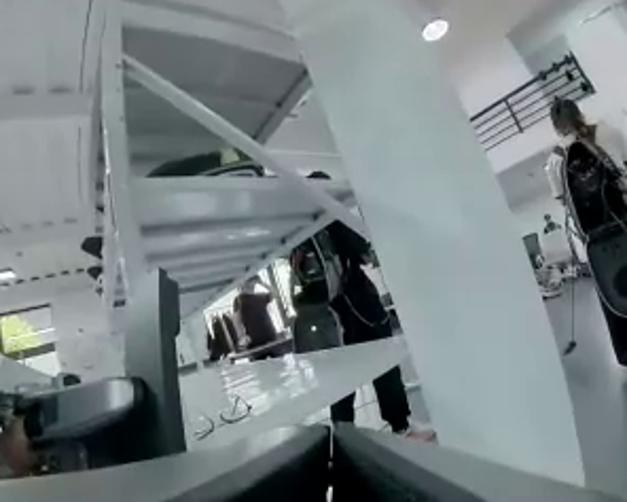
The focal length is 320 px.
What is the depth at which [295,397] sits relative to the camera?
519mm

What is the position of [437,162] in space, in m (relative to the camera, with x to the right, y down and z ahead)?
(0.218, -0.161, 0.537)

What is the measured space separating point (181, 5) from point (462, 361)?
3.250 feet

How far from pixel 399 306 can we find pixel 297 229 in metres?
0.540

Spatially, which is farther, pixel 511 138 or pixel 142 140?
pixel 511 138

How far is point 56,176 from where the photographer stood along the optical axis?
7.958 feet

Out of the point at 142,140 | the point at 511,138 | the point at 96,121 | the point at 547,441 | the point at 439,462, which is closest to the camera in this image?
the point at 439,462

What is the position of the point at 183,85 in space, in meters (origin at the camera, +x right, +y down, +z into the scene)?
(-0.379, -0.477, 0.852)

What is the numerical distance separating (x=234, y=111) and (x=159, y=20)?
16.88 inches

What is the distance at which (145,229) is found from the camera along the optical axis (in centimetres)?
67.9

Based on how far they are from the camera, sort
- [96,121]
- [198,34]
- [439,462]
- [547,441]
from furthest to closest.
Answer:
[96,121] > [198,34] > [547,441] > [439,462]

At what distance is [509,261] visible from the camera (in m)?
0.526

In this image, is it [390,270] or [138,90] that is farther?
[138,90]

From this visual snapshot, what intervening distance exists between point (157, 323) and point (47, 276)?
18.860ft

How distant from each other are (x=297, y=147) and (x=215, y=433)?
4422 millimetres

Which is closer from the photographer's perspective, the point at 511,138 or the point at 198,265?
the point at 198,265

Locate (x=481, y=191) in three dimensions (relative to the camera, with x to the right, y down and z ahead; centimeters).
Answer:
(31.4, -11.5, 55.1)

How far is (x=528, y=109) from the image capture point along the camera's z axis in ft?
15.146

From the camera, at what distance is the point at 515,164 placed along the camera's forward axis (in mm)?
4815

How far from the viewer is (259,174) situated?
2.956 feet

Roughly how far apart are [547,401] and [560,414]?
0.056 m

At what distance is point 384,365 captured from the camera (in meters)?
0.629

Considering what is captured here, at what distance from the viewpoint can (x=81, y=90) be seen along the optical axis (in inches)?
68.69
